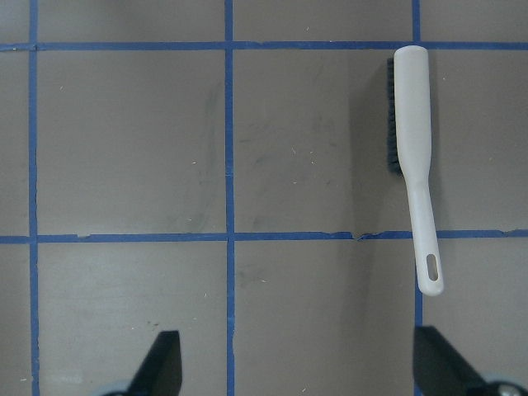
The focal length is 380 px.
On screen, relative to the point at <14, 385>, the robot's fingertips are higher.
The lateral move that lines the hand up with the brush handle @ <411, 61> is 14.7 cm right.
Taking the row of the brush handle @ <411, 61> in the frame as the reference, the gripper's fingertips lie below it.
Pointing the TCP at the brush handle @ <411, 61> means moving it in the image up.
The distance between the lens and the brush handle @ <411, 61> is 42.3 cm.
